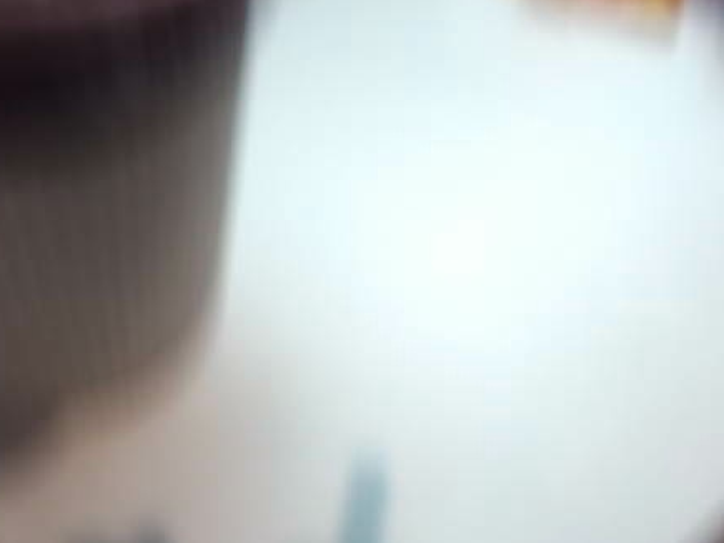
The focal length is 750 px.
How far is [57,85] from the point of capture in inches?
8.52

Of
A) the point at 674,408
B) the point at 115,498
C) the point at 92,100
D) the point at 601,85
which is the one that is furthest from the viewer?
the point at 601,85

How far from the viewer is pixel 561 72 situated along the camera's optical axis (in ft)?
2.33

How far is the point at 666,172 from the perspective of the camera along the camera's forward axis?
2.139 ft

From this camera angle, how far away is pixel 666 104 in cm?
71.4

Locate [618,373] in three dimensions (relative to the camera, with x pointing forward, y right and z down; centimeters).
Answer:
(50.8, 17.5, 7.0)

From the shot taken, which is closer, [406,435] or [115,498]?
[115,498]

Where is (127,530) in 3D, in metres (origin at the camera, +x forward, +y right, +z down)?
(0.389, -0.121, 0.134)

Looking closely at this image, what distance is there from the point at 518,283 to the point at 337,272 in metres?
0.13

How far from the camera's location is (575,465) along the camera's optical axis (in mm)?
458

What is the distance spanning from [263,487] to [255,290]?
0.440 feet

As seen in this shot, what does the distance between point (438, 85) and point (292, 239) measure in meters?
0.22

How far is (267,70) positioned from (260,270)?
203mm

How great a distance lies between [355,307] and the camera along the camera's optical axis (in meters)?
0.50

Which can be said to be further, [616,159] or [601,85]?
[601,85]

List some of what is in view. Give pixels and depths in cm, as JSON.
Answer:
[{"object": "table", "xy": [511, 247], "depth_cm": 56.2}]

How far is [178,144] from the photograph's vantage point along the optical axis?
293mm

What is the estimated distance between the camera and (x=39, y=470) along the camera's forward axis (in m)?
0.40
